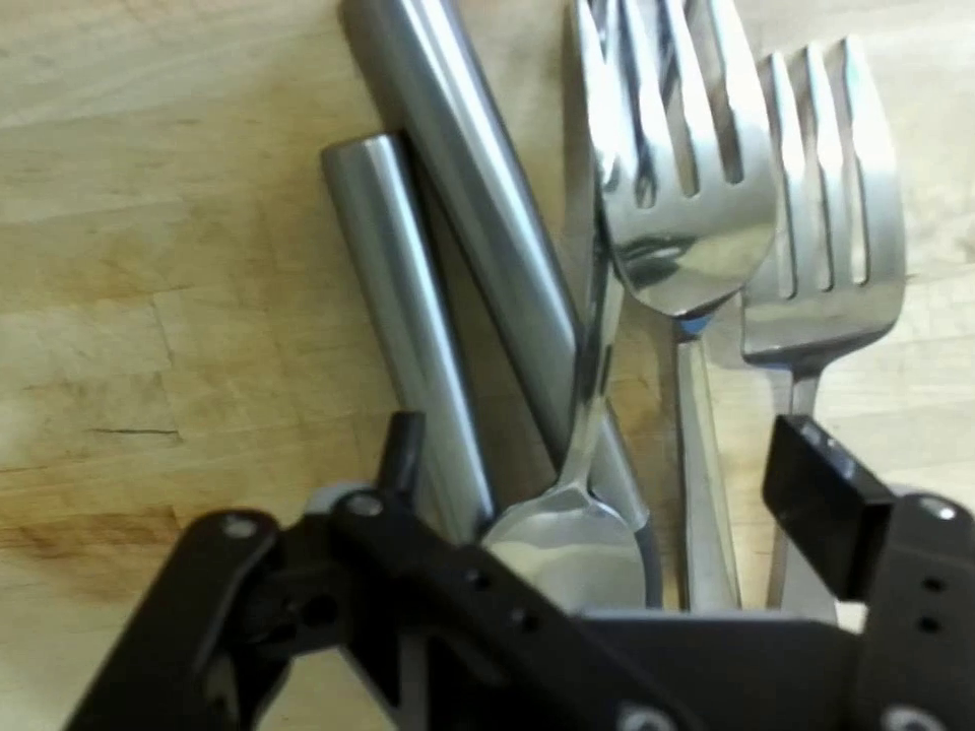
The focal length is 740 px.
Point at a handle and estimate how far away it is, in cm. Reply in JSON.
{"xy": [367, 176], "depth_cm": 17.2}
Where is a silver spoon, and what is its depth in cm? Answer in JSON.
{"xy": [561, 539], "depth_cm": 19.9}
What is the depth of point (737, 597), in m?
0.255
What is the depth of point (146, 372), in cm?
21.2
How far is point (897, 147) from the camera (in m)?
0.193
